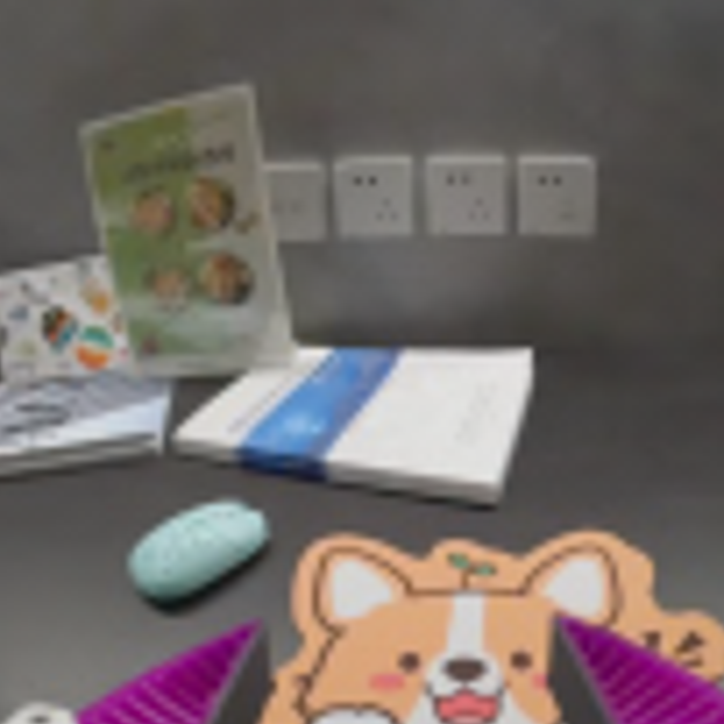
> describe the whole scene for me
A dark surface sits against a grey wall, with purple ridged gripper fingers coming in at the bottom on either side of an orange and white cartoon corgi. Behind the corgi are a rounded teal object and a flat white book or box with a blue band. A tilted green and white panel with round food-like pictures stands at the back left beside other printed items, and white outlets line the wall.
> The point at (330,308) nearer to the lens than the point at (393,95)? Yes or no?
no
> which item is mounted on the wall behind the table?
a row of white power outlets
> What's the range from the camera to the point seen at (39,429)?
about 60 cm
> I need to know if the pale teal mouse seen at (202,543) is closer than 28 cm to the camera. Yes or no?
no
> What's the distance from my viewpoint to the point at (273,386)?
about 63 cm
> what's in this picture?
A blurry wrist-camera view of a dark tabletop with a corgi cutout, a rounded teal item, some books or boxes and a green and white sign against a grey wall with outlets.
